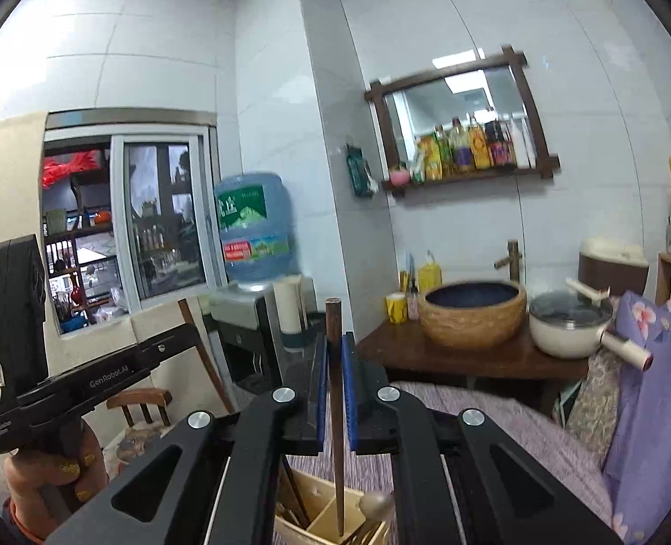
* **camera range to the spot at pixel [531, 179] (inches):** 32.2
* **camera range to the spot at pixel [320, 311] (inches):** 40.0
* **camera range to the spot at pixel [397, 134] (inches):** 44.0
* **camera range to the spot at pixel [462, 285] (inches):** 38.6
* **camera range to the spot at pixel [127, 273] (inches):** 30.9
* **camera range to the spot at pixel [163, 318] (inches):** 34.5
